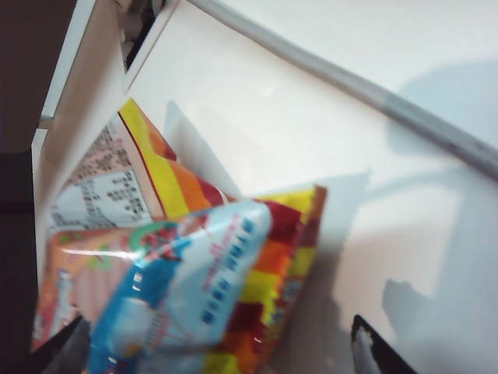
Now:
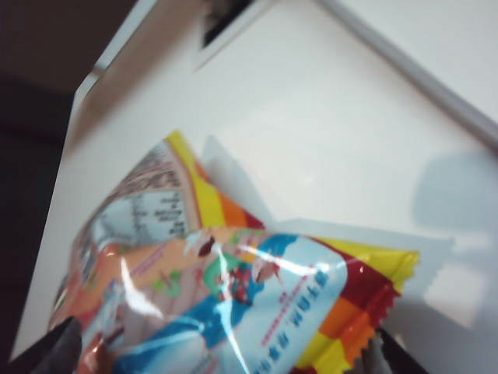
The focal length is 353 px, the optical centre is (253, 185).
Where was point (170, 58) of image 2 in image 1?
[104, 88]
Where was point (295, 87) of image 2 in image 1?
[205, 78]
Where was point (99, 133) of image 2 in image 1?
[62, 178]
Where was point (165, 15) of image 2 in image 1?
[90, 51]
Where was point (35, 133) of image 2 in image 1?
[8, 205]
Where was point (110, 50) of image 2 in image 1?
[51, 98]
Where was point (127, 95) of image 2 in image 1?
[76, 135]
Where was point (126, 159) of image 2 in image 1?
hidden
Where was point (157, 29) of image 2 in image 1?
[87, 66]
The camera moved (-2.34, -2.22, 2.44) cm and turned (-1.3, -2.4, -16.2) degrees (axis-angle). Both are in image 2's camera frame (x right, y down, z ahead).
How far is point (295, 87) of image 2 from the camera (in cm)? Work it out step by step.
Match in image 1: (205, 78)
Lens distortion: small
Corrected for the turn = (205, 78) rotated by (1.3, 2.4, 16.2) degrees = (252, 62)
Disparity in x = 252 − 295 = -43 px
Pixels from centre = 252 − 253 = -1 px
Depth = (focal length × move right − pixels from centre × move ahead) ÷ disparity = (353 × (-2.34) − (-1) × 2.44) ÷ (-43) = (-826.02 − (-2.44)) ÷ (-43) = -823.58 ÷ (-43) = 19.2 cm
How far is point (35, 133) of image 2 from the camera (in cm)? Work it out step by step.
Match in image 1: (8, 205)
Lens distortion: small
Corrected for the turn = (8, 205) rotated by (1.3, 2.4, 16.2) degrees = (34, 131)
Disparity in y = 131 − 133 = -2 px, too small to triangulate
Depth ≈ 260.0 cm
